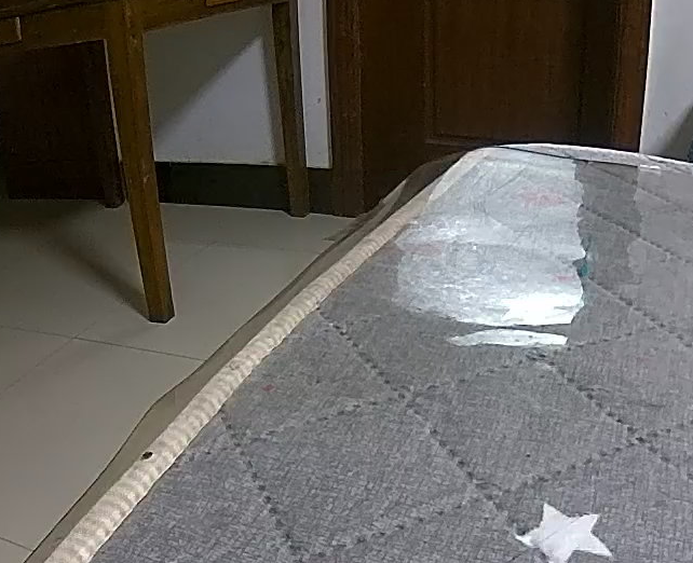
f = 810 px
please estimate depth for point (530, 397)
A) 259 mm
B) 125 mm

A)

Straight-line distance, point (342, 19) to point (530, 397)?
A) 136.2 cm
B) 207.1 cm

B)

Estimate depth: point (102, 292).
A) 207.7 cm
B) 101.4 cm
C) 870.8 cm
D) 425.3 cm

A)

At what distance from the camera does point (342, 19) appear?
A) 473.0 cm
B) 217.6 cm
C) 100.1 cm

B)

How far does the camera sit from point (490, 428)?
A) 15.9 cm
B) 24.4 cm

B)

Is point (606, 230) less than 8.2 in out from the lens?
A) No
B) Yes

A)

